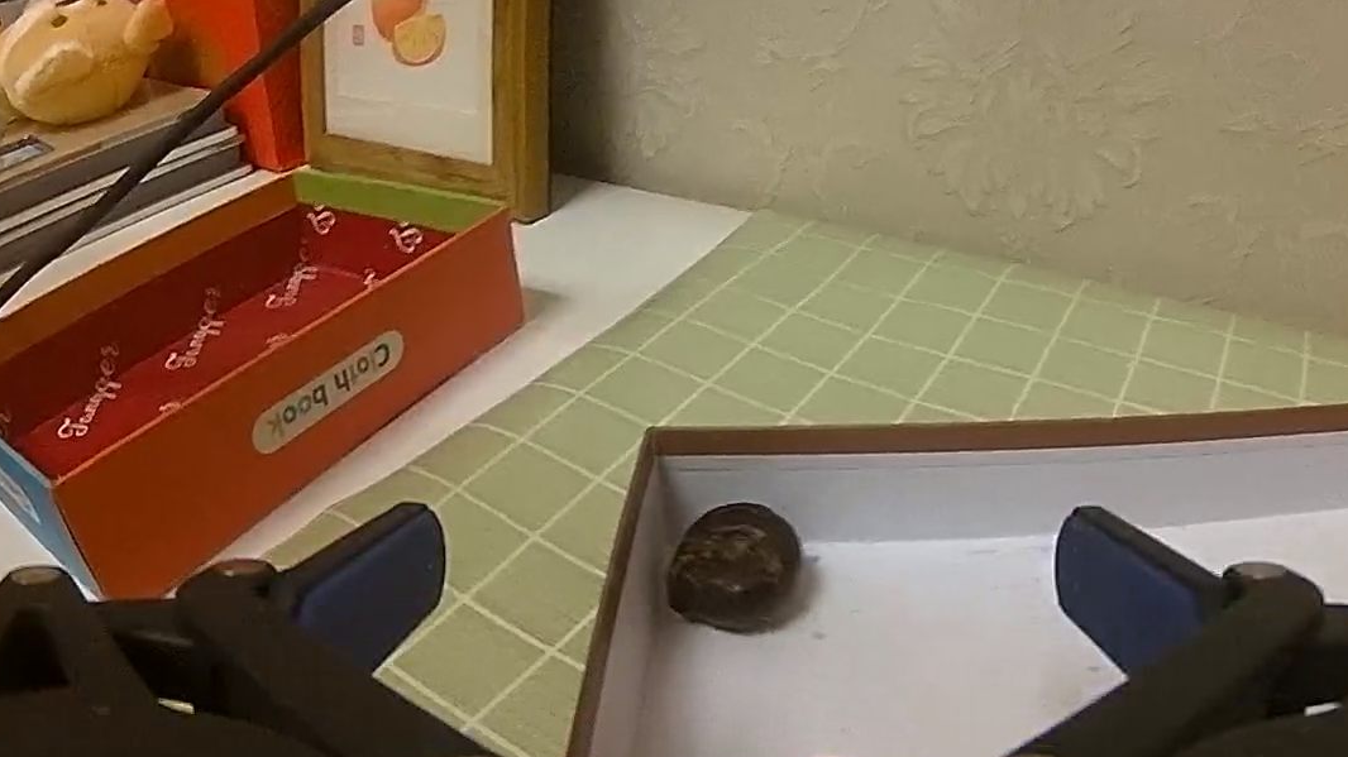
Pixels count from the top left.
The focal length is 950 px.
Scanning the photo from its right edge to its left, does the centre come after or before the shallow white-lined box at (928, 645)?
A) before
B) after
Answer: B
From which side should air be blown at the red box at (92, 405) to move it away from the photo's middle, left or right?
A) left
B) right
Answer: B
To drag the shallow white-lined box at (928, 645) toward the middle of the image, which side of it do you hold, right or left?
A) right
B) left
Answer: B
